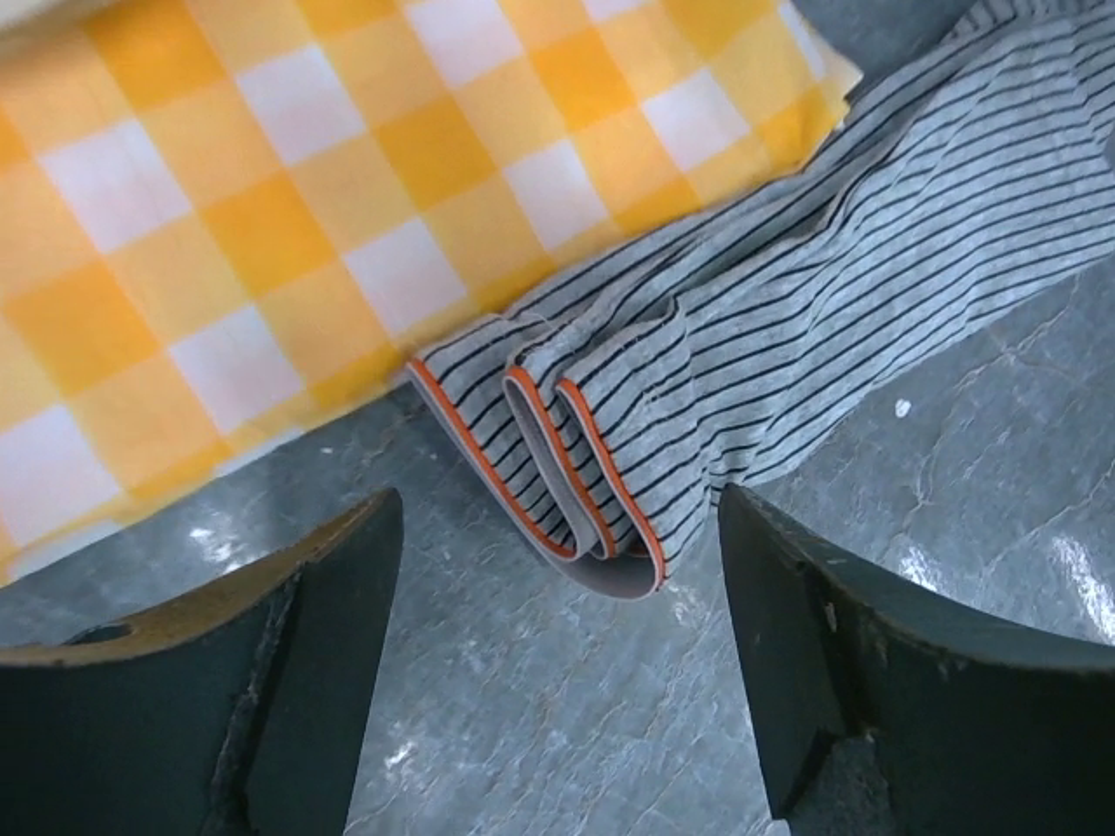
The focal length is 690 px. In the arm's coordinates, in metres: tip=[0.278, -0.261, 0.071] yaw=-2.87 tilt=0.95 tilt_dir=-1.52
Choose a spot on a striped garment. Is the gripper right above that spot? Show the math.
Striped garment: at (687, 364)
Where the gripper would land: (521, 495)
Gap right in the picture ≈ 0.042 m
Gap up in the picture ≈ 0.035 m
Picture right, in the arm's axes = (cos(yaw), sin(yaw)) = (cos(-2.87), sin(-2.87)) = (-0.963, -0.268)
Picture up, in the arm's axes = (-sin(yaw), cos(yaw)) = (0.268, -0.963)
Move = gap right × picture right + gap up × picture up = 0.042 × (-0.963, -0.268) + 0.035 × (0.268, -0.963) = (-0.031, -0.045) m
Target = tip + move = (0.278, -0.261) + (-0.031, -0.045) = (0.247, -0.306) m
Length of the move = √((-0.031)² + (-0.045)²) = 0.055 m
Lined up (within 0.02 m)? 0.055 ≥ 0.02, so no
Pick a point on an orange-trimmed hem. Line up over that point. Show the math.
Orange-trimmed hem: at (415, 364)
Where the gripper would land: (521, 495)
Gap right in the picture ≈ -0.029 m
Gap up in the picture ≈ 0.034 m
Picture right, in the arm's axes = (cos(yaw), sin(yaw)) = (cos(-2.87), sin(-2.87)) = (-0.963, -0.268)
Picture up, in the arm's axes = (-sin(yaw), cos(yaw)) = (0.268, -0.963)
Move = gap right × picture right + gap up × picture up = -0.029 × (-0.963, -0.268) + 0.034 × (0.268, -0.963) = (0.037, -0.025) m
Target = tip + move = (0.278, -0.261) + (0.037, -0.025) = (0.315, -0.286) m
Length of the move = √(0.037² + (-0.025)²) = 0.045 m
Lined up before the move (within 0.02 m)? 0.045 ≥ 0.02, so no
